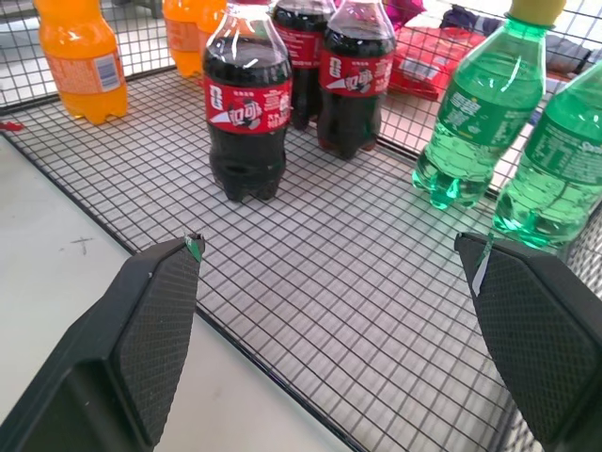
1. Less than 40 millimetres from the camera: is that where point (493, 329) is? Write 1 for yes and 0 for no.
0
2. Less than 300 millimetres from the camera: is that where point (419, 71) is? Write 1 for yes and 0 for no.
0
3. Less than 50 millimetres from the camera: is that where point (516, 320) is? Write 1 for yes and 0 for no.
0
4. Less than 30 millimetres from the camera: is that where point (124, 308) is? Write 1 for yes and 0 for no.
0
5. Less than 140 millimetres from the camera: is that where point (34, 224) is? Write 1 for yes and 0 for no.
0
6. Less than 100 millimetres from the camera: is that where point (470, 398) is? Write 1 for yes and 0 for no.
0
